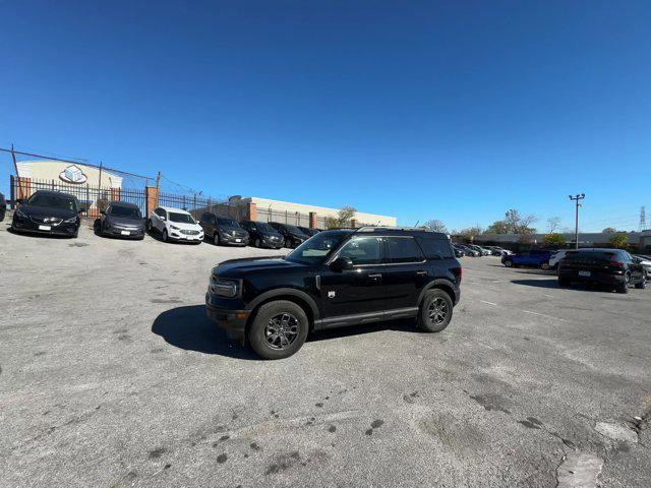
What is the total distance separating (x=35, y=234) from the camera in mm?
13250

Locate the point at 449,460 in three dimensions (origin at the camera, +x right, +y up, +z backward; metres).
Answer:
(0.91, -1.59, -2.41)

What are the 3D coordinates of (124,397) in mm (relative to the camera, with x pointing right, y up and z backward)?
(-1872, -1427, -3055)

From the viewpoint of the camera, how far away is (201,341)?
4.55 metres

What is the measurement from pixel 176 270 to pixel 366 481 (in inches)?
385

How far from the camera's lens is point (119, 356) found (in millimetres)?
3932

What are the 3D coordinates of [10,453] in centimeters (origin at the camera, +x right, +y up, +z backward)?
(-216, -144, -225)

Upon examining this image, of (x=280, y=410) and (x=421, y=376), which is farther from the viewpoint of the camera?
(x=421, y=376)

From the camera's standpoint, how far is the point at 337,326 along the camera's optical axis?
14.7ft

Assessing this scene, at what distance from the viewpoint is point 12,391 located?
302 centimetres

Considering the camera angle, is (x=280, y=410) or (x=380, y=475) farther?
(x=280, y=410)

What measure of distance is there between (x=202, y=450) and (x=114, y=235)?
15.2 m

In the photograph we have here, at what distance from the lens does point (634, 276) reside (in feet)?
43.2

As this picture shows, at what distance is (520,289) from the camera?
12.0 m

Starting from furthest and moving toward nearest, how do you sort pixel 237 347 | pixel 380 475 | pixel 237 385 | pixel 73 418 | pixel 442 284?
pixel 442 284 > pixel 237 347 > pixel 237 385 > pixel 73 418 > pixel 380 475

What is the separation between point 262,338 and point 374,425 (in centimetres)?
171

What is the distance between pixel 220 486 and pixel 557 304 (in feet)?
32.2

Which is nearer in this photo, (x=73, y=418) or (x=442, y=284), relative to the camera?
(x=73, y=418)

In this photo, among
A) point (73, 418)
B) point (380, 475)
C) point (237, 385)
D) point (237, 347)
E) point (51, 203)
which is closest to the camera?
point (380, 475)

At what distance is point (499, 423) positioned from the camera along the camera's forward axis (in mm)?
2893

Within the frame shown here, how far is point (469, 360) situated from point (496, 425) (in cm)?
156

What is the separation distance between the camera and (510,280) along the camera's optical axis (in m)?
15.4

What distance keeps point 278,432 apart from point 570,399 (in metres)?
3.01
